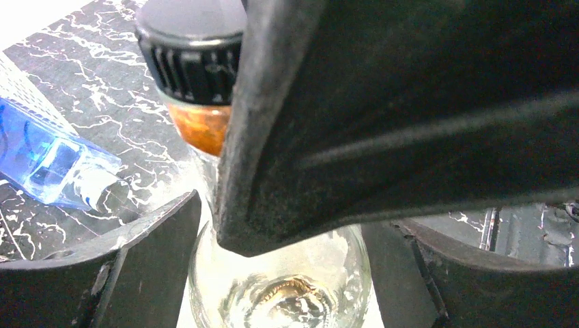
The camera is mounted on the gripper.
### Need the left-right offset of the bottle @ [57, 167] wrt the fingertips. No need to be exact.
20 centimeters left

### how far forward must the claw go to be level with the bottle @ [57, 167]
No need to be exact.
8 centimeters

